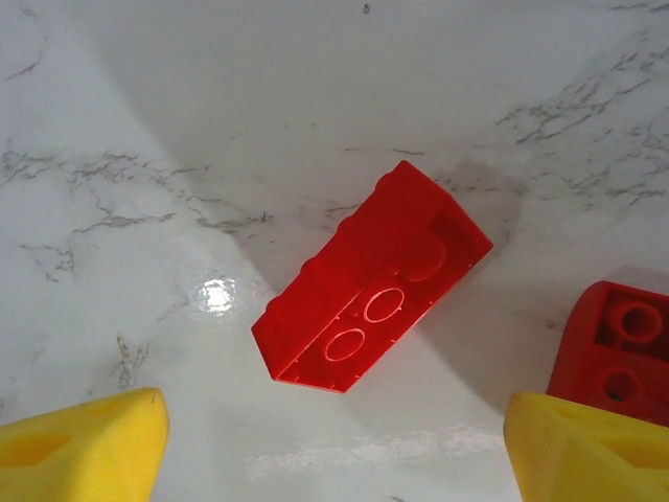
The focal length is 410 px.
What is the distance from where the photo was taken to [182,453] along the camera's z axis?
0.507 feet

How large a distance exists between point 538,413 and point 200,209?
0.122 metres

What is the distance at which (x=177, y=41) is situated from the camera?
0.149 meters

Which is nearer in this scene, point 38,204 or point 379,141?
point 379,141

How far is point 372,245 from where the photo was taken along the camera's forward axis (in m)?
0.103

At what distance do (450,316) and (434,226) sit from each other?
0.039 metres

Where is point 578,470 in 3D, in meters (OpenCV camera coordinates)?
(0.040, 0.036, 0.067)

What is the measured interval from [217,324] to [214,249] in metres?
0.027

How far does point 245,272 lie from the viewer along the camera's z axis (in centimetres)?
14.5

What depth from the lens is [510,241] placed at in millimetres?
123

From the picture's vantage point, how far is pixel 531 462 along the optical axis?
0.083 meters

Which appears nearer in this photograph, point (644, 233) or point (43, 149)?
point (644, 233)

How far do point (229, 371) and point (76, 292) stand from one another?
73mm

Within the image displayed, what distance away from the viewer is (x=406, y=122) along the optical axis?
129 mm

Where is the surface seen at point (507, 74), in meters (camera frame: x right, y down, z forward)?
(0.052, -0.053, 0.122)

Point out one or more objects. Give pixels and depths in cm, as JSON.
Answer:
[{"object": "red brick", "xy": [376, 278], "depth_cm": 10.2}]

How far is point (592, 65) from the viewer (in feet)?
0.380

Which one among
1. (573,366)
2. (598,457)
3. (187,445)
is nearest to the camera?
(598,457)
